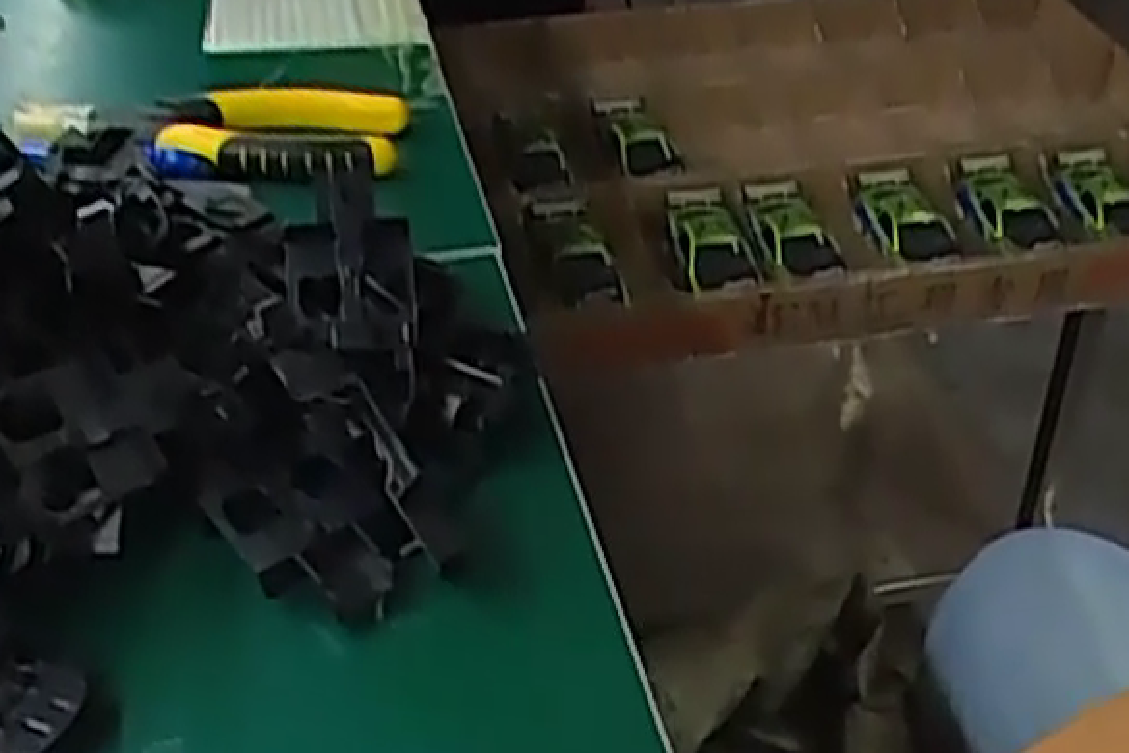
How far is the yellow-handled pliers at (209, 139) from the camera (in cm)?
58.0
